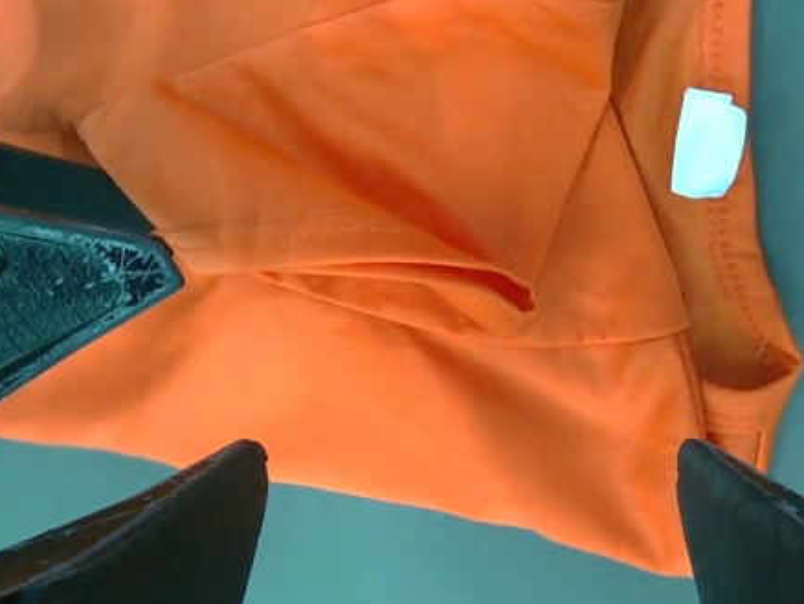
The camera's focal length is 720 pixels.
the small white label at pixel 711,131 camera range:
186 millimetres
the orange cloth at pixel 388,122 camera range:
212 millimetres
the small white label at pixel 711,131 measured width:
17 millimetres
length estimate for the small white label at pixel 711,131:
27 millimetres
